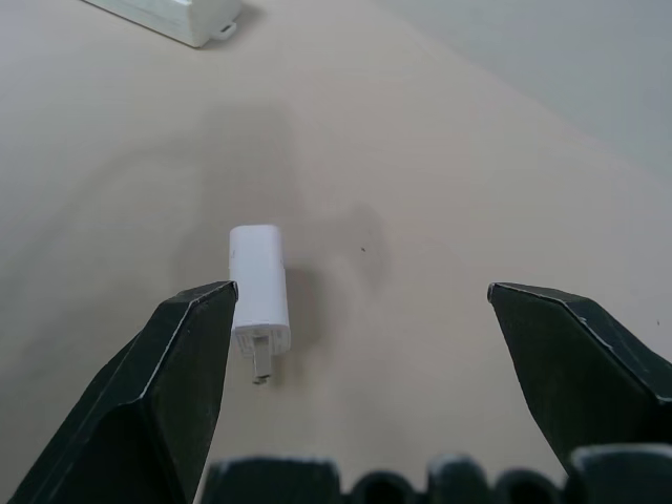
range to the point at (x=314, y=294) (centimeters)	19.1
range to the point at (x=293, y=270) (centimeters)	19.7
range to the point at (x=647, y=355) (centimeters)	6.3
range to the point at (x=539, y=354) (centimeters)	8.2
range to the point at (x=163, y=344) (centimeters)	6.6
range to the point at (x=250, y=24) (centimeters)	29.4
